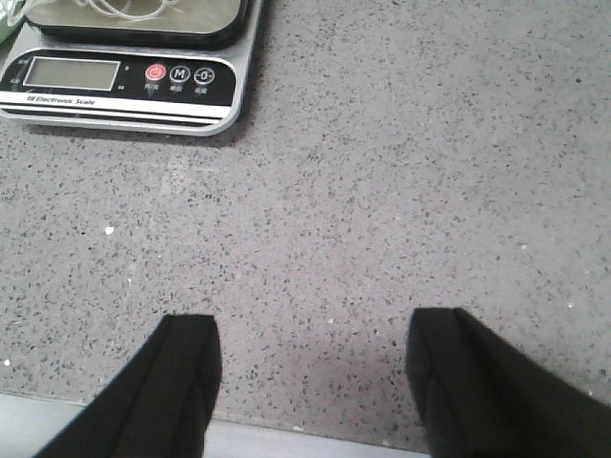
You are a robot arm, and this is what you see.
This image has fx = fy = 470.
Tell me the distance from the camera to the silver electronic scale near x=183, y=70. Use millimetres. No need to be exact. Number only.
279
